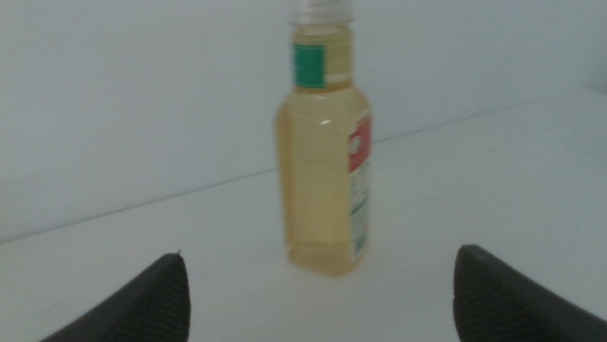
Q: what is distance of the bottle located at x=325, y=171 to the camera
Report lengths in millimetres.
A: Depth: 288 mm.
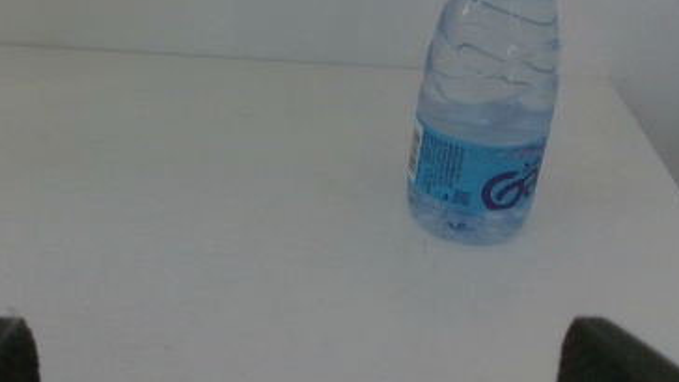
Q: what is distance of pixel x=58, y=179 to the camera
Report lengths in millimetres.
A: Depth: 462 mm.
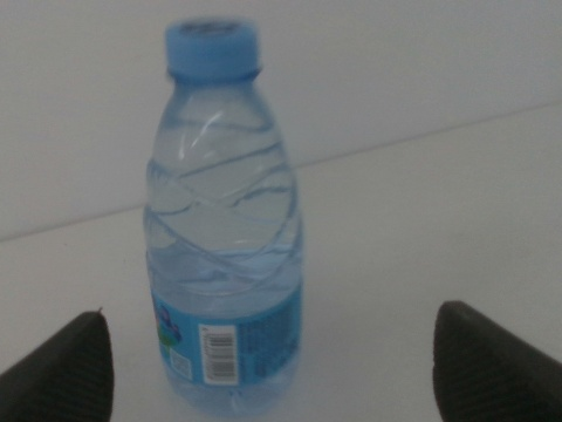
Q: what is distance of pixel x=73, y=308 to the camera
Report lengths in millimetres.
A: Depth: 295 mm.
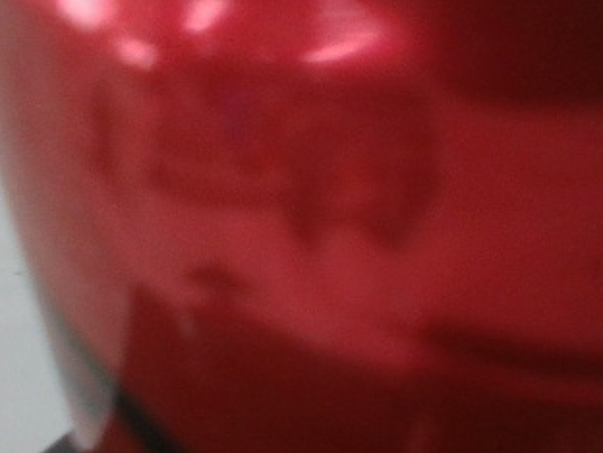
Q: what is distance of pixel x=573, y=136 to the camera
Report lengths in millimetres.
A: Depth: 288 mm.
